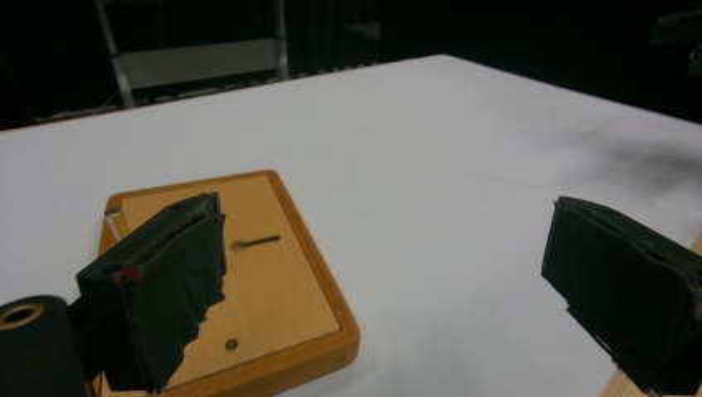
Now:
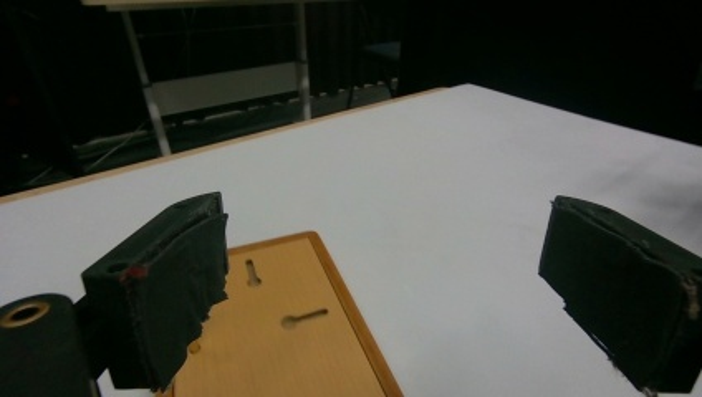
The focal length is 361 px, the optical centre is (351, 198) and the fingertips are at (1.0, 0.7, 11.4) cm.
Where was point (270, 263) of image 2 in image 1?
[225, 196]
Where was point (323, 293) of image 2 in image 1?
[277, 222]
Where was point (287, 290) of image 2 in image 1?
[239, 218]
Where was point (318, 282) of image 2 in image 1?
[272, 212]
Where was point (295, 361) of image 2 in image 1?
[242, 280]
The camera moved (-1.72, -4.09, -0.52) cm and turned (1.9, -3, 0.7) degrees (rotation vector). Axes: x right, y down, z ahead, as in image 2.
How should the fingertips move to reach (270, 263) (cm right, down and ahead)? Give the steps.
Same point in image 1: (225, 196)
Lens distortion: small
Without the rotation = (225, 196) rotated by (-1.9, 3, -0.7) degrees = (246, 209)
Shift in y = 209 - 263 = -54 px
Pixels from centre = 209 - 198 = 11 px
Depth = (focal length · move down - pixels from centre · move ahead) / shift = (361 · (-4.09) - 11 · (-0.52)) / (-54) = (-1476.49 - (-5.72)) / (-54) = -1470.77 / (-54) = 27.2 cm
Right of the camera = (x - centre x) · depth / focal length = (270 - 351) · 27.2 / 361 = -6.1 cm
Down from the camera = (y - centre y) · depth / focal length = (263 - 198) · 27.2 / 361 = 4.9 cm
Offset = (right, down, depth) - fingertips = (-6.1, 4.9, 27.2) - (1.0, 0.7, 11.4) = (-7.1, 4.2, 15.8) cm
Would the fingertips close on that exact spot? no
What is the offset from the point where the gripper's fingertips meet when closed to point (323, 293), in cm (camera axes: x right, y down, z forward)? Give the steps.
Same point in image 1: (277, 222)
Lens distortion: small
Without the rotation = (277, 222) rotated by (-1.9, 3, -0.7) degrees = (297, 235)
Shift in y = 235 - 293 = -58 px
Pixels from centre = 235 - 198 = 37 px
Depth = (focal length · move down - pixels from centre · move ahead) / shift = (361 · (-4.09) - 37 · (-0.52)) / (-58) = (-1476.49 - (-19.24)) / (-58) = -1457.25 / (-58) = 25.1 cm
Right of the camera = (x - centre x) · depth / focal length = (323 - 351) · 25.1 / 361 = -1.9 cm
Down from the camera = (y - centre y) · depth / focal length = (293 - 198) · 25.1 / 361 = 6.6 cm
Offset = (right, down, depth) - fingertips = (-1.9, 6.6, 25.1) - (1.0, 0.7, 11.4) = (-2.9, 5.9, 13.7) cm
Would the fingertips close on that exact spot? no
